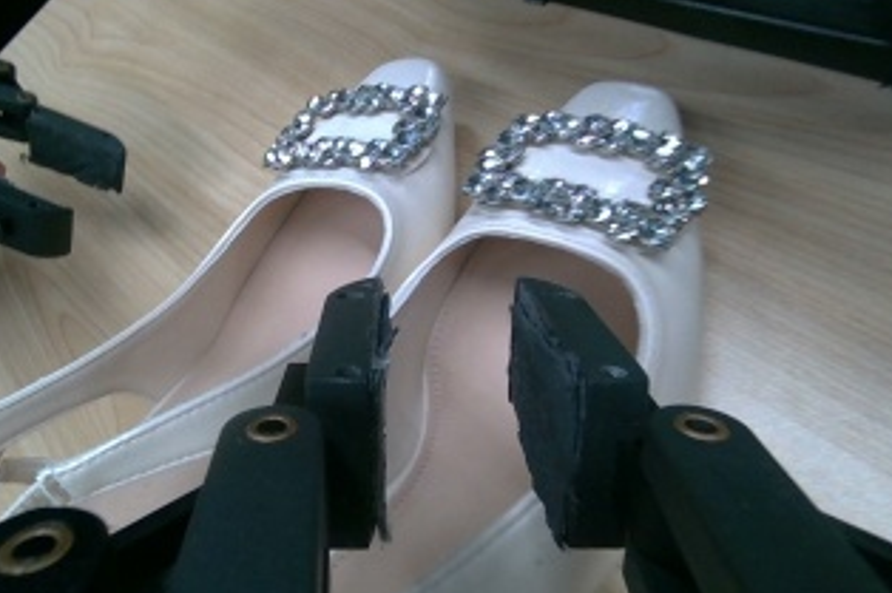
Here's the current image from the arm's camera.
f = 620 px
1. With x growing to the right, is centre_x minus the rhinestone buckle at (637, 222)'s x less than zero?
yes
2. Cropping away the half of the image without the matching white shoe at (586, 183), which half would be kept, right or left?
right
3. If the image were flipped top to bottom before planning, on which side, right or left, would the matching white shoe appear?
right
